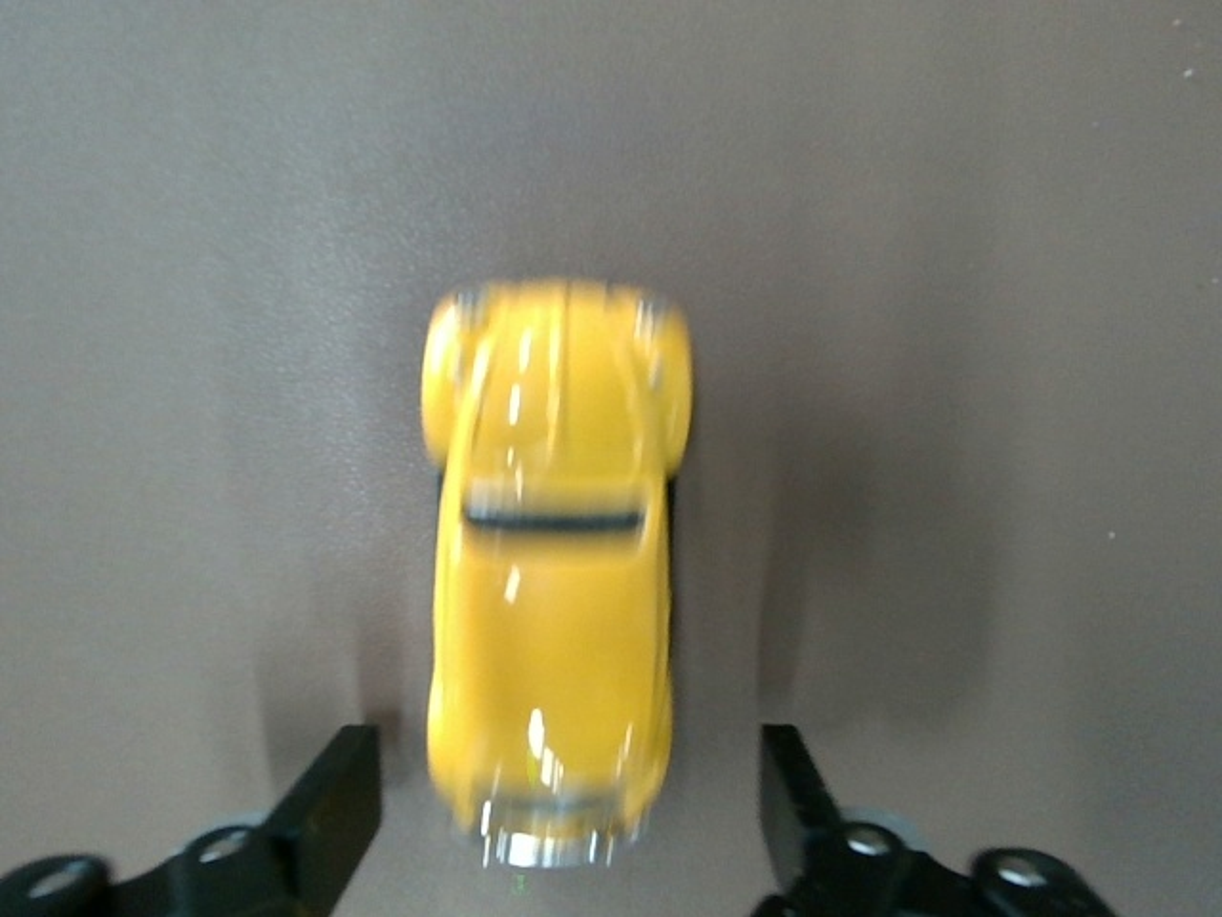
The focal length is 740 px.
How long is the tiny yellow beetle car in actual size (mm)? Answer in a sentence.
The length of the tiny yellow beetle car is about 105 millimetres.
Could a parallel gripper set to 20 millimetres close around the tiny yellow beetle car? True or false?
False.
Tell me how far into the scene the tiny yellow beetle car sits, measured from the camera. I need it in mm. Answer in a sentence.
Seen from the camera, the tiny yellow beetle car lies at a depth of 118 millimetres.
